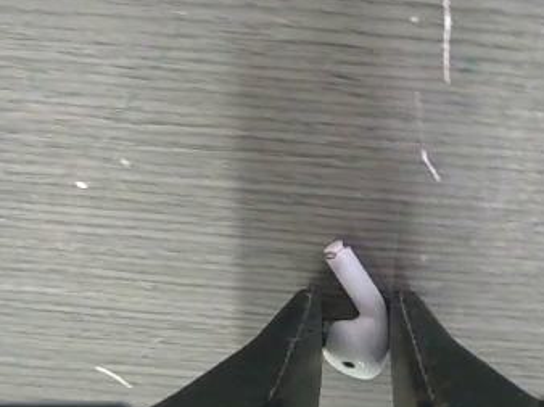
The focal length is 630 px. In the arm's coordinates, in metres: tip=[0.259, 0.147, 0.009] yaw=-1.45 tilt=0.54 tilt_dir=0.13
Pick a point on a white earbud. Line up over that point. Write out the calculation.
White earbud: pixel (358, 341)
Going straight down, the gripper lands at: (355, 303)
Offset right in the picture ≈ 0.001 m
Offset up in the picture ≈ -0.009 m
Picture right, in the arm's axes = (cos(yaw), sin(yaw)) = (cos(-1.45), sin(-1.45)) = (0.121, -0.993)
Picture up, in the arm's axes = (-sin(yaw), cos(yaw)) = (0.993, 0.121)
Move = offset right × picture right + offset up × picture up = 0.001 × (0.121, -0.993) + (-0.009) × (0.993, 0.121) = (-0.009, -0.002) m
Target = tip + move = (0.259, 0.147) + (-0.009, -0.002) = (0.250, 0.145) m
Length of the move = √((-0.009)² + (-0.002)²) = 0.009 m
Lined up before the move (within 0.02 m)? 0.009 < 0.02, so yes
